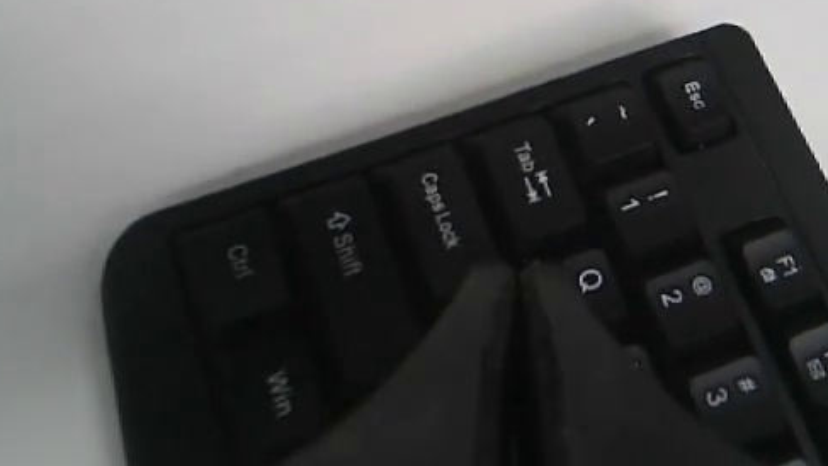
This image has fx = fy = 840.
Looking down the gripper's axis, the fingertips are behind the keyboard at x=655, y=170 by 5.4 cm.
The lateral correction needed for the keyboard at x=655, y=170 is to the right.
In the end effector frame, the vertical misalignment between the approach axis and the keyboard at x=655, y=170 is 0.7 cm up.
